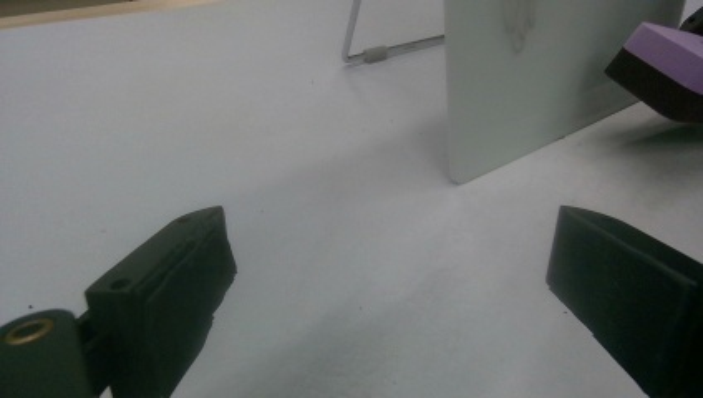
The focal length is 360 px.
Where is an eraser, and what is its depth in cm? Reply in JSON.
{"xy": [664, 68], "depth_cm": 17.3}
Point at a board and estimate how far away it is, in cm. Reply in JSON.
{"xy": [533, 85], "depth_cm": 19.7}
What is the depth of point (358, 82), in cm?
26.9
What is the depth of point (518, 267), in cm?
16.0
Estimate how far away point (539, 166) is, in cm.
20.9
